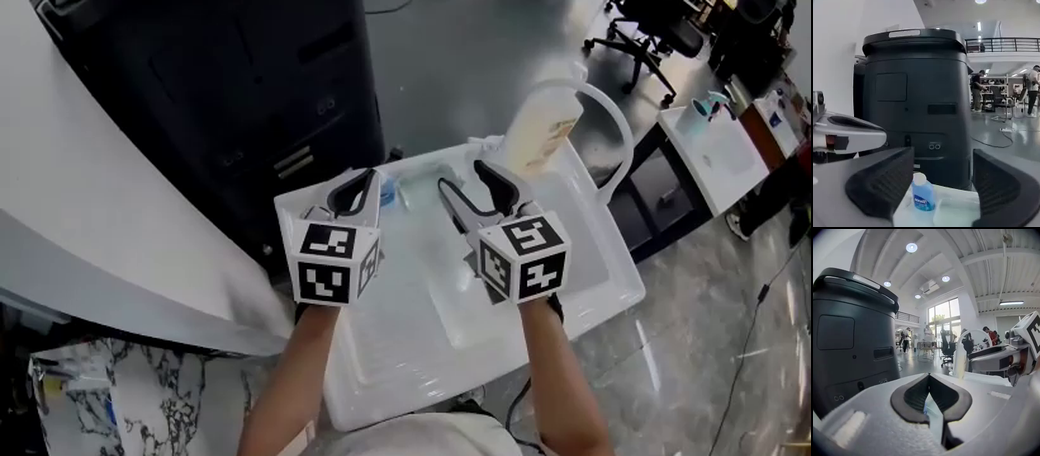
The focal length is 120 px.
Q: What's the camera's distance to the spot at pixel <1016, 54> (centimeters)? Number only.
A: 383.2
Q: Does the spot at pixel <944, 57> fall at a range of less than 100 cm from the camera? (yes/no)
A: yes
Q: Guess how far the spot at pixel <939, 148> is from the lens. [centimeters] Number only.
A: 50.6
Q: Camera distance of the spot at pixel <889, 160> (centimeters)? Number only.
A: 7.9
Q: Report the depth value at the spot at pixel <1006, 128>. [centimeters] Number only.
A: 233.5
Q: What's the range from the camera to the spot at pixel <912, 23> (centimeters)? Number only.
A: 233.1
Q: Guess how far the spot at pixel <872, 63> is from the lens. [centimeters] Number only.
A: 50.8
